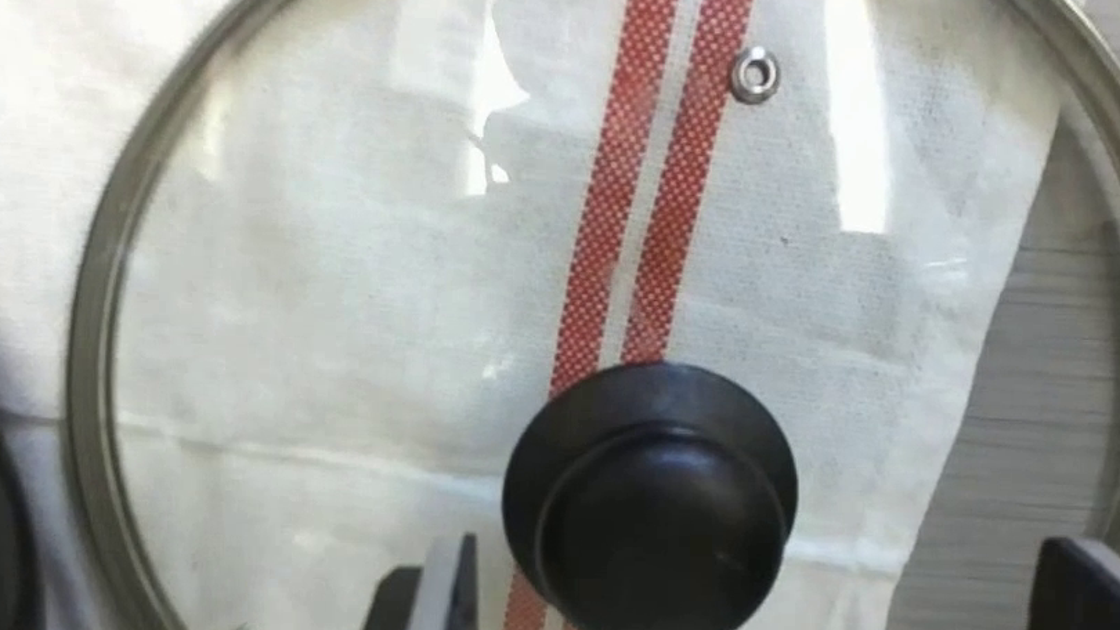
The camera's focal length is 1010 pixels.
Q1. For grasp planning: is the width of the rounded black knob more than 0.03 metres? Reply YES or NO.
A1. YES

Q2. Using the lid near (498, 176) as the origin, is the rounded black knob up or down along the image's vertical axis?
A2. Down

